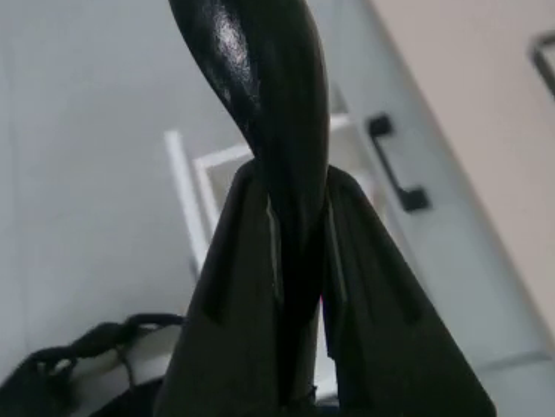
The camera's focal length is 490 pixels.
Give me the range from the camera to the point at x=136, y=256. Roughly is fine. Maybe 1.16 m.
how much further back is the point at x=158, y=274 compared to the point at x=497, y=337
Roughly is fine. That's about 0.78 m.
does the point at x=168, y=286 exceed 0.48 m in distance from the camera yes
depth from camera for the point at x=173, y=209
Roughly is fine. Depth: 1.19 m.
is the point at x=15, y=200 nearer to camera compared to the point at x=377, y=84 no
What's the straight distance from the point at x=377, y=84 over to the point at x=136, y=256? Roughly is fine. Approximately 0.86 m.
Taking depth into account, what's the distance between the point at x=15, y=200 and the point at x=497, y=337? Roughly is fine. About 1.25 m, straight-line.
